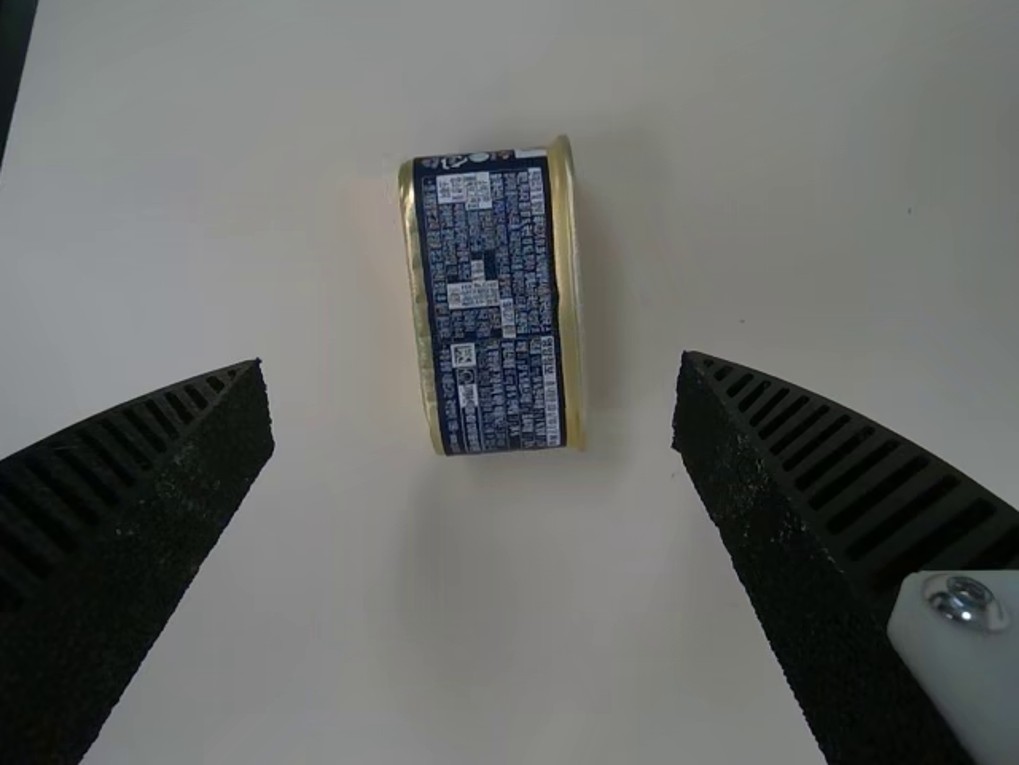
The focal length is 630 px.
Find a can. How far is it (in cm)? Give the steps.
Pixel: (489, 222)
Edge pixels: (484, 151), (501, 450)
Span in pixels = √((501 − 484)² + (450 − 151)²) = 299 px
Actual span ≈ 9.1 cm
Depth = focal length × actual span / span in pixels = 630 × 9.1 / 299 = 19.2 cm
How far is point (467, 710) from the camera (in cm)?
28.5
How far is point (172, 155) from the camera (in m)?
0.23
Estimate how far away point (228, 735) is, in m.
0.28
